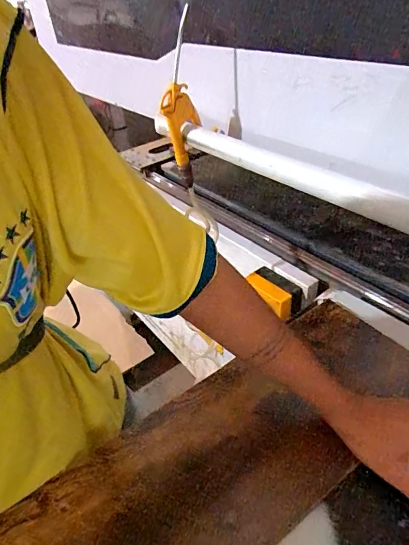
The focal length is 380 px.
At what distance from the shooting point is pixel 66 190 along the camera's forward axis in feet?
0.87

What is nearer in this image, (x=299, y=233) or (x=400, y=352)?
(x=400, y=352)

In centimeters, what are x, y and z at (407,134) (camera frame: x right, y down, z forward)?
(23.6, -16.1, 44.3)

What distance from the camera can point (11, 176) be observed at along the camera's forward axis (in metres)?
0.23

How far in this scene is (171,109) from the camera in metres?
0.55

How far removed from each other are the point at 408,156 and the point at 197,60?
35.2 centimetres

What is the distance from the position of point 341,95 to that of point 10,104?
396mm

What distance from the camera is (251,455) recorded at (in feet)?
1.57

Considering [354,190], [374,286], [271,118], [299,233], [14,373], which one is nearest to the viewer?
[14,373]

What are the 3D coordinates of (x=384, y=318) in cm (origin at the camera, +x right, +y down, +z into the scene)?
(29.8, 7.6, 63.4)

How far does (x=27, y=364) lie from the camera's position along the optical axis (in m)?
0.38

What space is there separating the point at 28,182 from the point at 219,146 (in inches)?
13.96

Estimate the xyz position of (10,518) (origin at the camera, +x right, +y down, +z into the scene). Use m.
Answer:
(-0.220, 0.279, 0.435)

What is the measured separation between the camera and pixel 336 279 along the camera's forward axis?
0.77 metres

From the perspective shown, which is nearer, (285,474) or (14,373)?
(14,373)

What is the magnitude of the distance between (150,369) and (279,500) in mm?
1153

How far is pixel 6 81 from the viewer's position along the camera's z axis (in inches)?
8.34

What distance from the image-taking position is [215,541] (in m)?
0.42

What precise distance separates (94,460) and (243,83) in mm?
560

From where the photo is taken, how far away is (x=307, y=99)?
508mm

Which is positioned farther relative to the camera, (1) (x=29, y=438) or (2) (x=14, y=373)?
(1) (x=29, y=438)

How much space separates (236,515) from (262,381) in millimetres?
165

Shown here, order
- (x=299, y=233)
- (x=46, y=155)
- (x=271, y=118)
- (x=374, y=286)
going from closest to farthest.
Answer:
(x=46, y=155) < (x=271, y=118) < (x=374, y=286) < (x=299, y=233)
